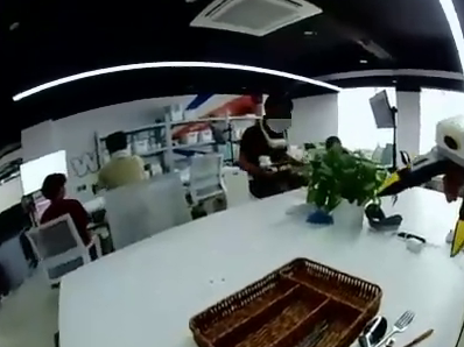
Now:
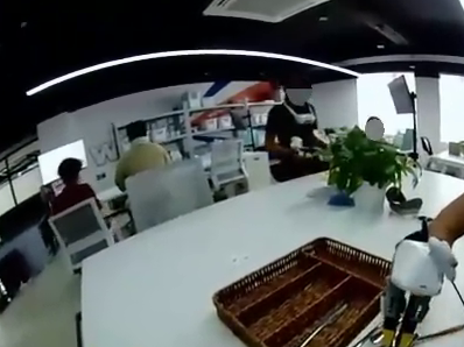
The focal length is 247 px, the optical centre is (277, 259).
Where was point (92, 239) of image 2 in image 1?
[69, 255]
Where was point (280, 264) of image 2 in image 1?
[257, 287]
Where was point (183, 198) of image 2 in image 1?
[161, 214]
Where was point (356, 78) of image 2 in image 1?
[337, 93]
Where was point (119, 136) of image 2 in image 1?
[101, 147]
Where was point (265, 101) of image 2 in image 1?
[246, 115]
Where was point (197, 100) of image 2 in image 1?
[179, 113]
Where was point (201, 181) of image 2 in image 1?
[178, 196]
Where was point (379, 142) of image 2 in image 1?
[358, 159]
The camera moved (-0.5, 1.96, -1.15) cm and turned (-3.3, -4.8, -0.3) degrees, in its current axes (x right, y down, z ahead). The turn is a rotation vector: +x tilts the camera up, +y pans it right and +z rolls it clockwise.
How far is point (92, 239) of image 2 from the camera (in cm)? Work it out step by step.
In image 1: (69, 255)
Lens distortion: too large to triangulate
Estimated depth ≈ 156.5 cm
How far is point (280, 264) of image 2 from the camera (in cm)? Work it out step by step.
In image 1: (257, 287)
Lens distortion: small
With the camera's turn undone = (257, 287) rotated by (3.3, 4.8, 0.3) degrees = (278, 273)
Shift in y = 273 - 264 = 9 px, too small to triangulate
Estimated depth ≈ 60.1 cm
